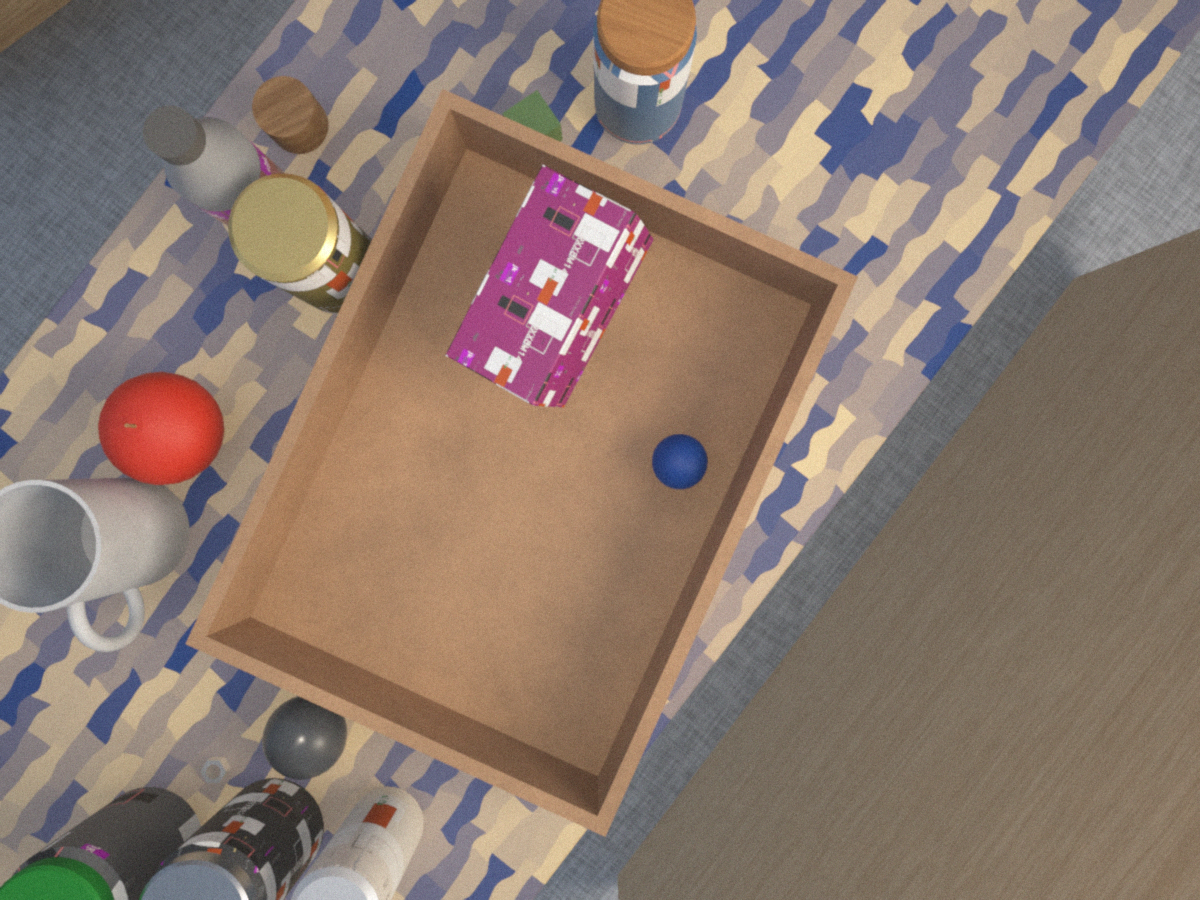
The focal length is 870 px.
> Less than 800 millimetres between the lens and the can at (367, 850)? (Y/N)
Y
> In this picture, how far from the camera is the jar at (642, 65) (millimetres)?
520
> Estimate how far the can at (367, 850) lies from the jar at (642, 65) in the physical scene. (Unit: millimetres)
506
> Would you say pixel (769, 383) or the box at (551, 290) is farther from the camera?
pixel (769, 383)
